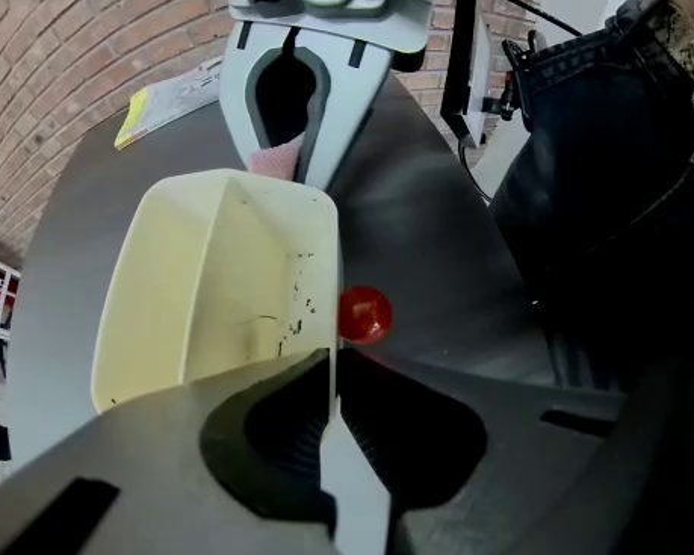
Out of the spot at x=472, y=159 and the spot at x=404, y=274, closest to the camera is the spot at x=404, y=274.
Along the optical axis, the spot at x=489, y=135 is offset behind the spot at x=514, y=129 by 113 millimeters.
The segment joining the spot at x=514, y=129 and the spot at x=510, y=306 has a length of 900 millimeters.
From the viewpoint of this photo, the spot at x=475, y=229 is 194 millimeters away.
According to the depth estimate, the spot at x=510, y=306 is 173 millimeters from the camera.
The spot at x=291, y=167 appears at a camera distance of 109 millimeters.
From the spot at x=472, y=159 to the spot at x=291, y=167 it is 1107 millimeters.
